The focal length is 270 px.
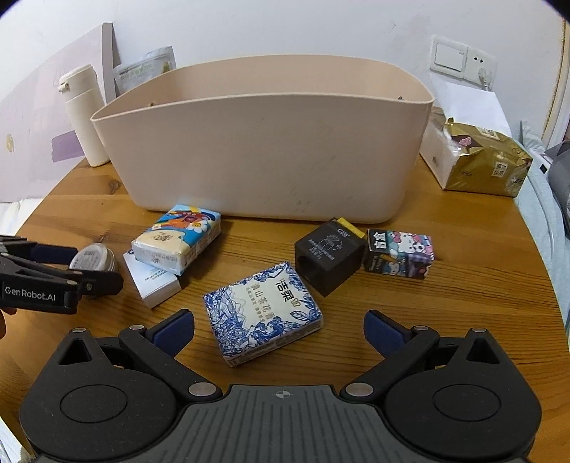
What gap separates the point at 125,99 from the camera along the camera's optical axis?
21.9 cm

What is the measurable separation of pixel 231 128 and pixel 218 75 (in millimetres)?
217

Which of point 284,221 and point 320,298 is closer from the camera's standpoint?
point 320,298

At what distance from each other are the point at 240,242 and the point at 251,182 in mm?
54

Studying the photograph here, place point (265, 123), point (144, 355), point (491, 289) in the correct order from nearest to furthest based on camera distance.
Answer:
point (144, 355), point (265, 123), point (491, 289)

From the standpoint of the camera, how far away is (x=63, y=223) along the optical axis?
0.266m

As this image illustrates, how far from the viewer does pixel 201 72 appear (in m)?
0.290

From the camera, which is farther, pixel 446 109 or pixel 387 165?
pixel 446 109

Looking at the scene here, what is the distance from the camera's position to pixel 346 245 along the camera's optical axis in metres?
0.172

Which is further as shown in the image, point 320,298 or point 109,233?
point 109,233

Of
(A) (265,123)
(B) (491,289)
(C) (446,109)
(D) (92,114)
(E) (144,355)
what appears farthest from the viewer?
(D) (92,114)

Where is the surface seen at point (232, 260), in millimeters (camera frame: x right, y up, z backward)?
(-41, -8, -209)

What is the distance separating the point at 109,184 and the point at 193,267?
229mm

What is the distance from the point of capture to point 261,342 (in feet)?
0.478

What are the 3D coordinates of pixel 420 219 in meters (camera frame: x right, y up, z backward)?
(0.131, 0.030, -0.230)

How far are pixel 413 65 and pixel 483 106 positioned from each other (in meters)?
0.276

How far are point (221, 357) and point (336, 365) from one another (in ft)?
0.237

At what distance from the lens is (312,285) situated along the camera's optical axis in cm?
18.6

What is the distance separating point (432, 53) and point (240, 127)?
542mm

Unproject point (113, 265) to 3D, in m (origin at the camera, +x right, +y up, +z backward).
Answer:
(-0.150, -0.013, -0.200)

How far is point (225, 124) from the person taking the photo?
153 millimetres

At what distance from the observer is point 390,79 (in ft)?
0.792

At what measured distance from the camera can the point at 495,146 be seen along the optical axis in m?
0.213
